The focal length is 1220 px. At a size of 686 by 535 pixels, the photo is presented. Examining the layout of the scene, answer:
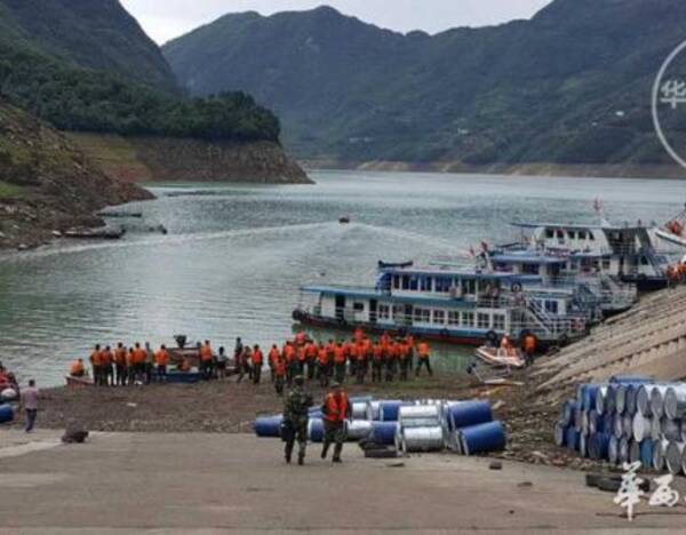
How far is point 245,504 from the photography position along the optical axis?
774 inches

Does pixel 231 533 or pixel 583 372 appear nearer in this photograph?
pixel 231 533

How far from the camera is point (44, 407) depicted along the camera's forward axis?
38.3 metres

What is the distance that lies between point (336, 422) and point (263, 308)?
5138cm

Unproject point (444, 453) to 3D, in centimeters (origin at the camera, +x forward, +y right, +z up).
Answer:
(2648, 220, -404)

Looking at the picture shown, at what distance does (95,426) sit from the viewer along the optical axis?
113 feet

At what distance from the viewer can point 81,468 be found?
2427 centimetres

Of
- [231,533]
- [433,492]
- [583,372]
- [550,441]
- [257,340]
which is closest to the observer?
[231,533]

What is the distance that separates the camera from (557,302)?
63656 mm

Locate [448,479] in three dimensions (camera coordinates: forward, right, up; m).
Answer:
(22.34, 1.94, -3.89)

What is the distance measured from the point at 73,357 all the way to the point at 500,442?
32.4 m

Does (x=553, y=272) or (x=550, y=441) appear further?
(x=553, y=272)

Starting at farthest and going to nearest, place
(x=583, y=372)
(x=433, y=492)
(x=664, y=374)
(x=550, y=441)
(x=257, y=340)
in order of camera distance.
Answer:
(x=257, y=340), (x=583, y=372), (x=664, y=374), (x=550, y=441), (x=433, y=492)

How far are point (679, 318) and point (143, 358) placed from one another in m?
20.1

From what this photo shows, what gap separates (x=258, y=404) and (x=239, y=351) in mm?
7820

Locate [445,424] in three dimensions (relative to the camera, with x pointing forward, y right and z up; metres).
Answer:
(26.97, 2.27, -3.48)

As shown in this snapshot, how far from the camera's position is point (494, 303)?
62875mm

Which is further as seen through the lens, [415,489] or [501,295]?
[501,295]

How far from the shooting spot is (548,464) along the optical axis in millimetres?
24578

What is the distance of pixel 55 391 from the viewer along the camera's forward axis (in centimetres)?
4191

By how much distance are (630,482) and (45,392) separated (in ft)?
86.9

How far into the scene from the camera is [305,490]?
69.3 ft

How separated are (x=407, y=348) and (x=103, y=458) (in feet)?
71.6
